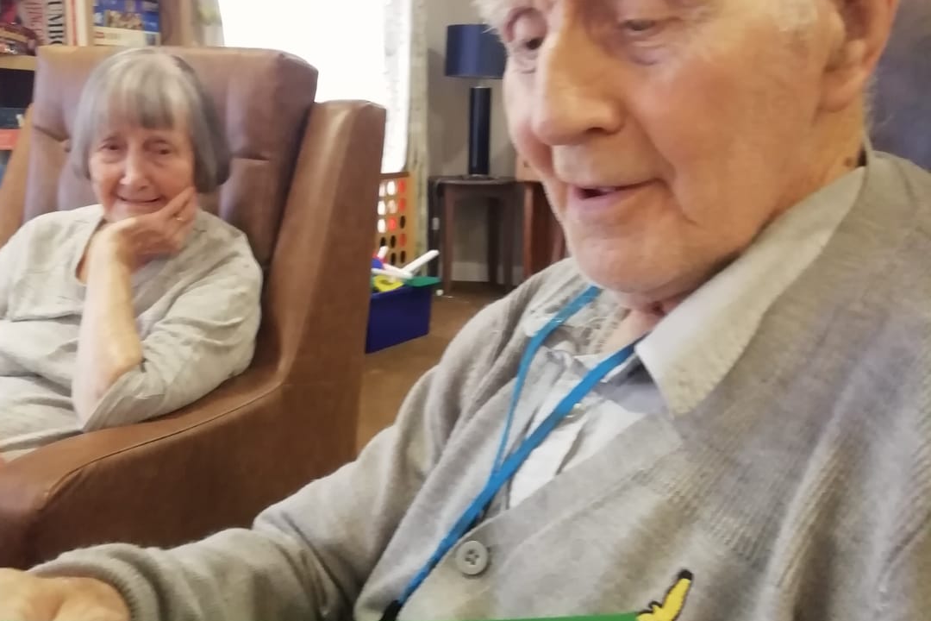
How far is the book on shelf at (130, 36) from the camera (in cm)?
293.4
